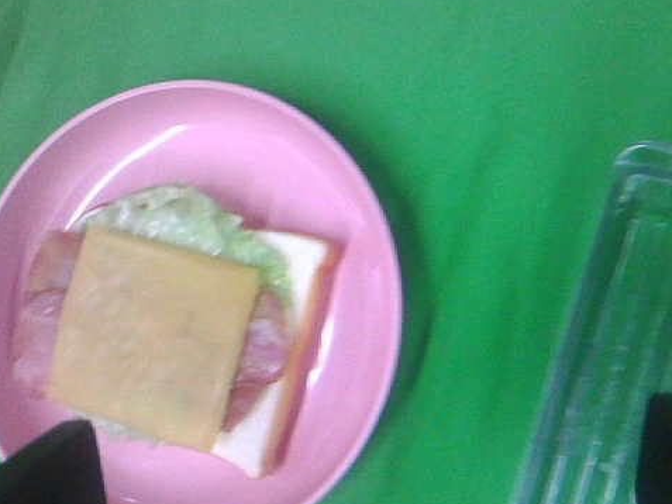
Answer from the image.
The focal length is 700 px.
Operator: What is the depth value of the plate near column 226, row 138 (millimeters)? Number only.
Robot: 343
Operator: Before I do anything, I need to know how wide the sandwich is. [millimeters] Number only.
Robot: 138
